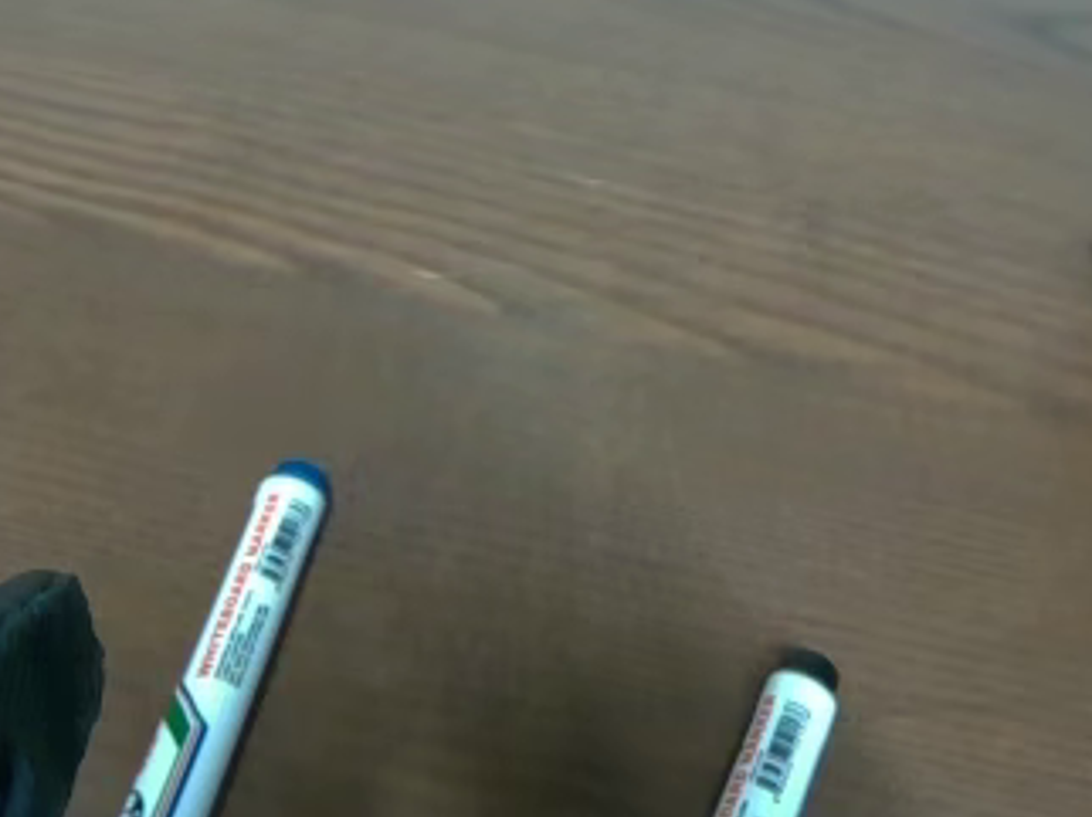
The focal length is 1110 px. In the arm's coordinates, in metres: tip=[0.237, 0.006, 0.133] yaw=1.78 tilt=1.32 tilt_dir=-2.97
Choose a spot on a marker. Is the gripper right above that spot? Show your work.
Marker: pixel (218, 693)
Where the gripper would land: below the picture
Offset right in the picture ≈ -0.057 m
Offset up in the picture ≈ 0.056 m
Picture right, in the arm's axes = (cos(yaw), sin(yaw)) = (cos(1.78), sin(1.78)) = (-0.208, 0.978)
Picture up, in the arm's axes = (-sin(yaw), cos(yaw)) = (-0.978, -0.208)
Move = offset right * picture right + offset up * picture up = -0.057 * (-0.208, 0.978) + 0.056 * (-0.978, -0.208) = (-0.043, -0.067) m
Target = tip + move = (0.237, 0.006) + (-0.043, -0.067) = (0.194, -0.061) m
Distance to move = sqrt((-0.043)^2 + (-0.067)^2) = 0.080 m
Lined up (within 0.02 m)? 0.080 >= 0.02, so no
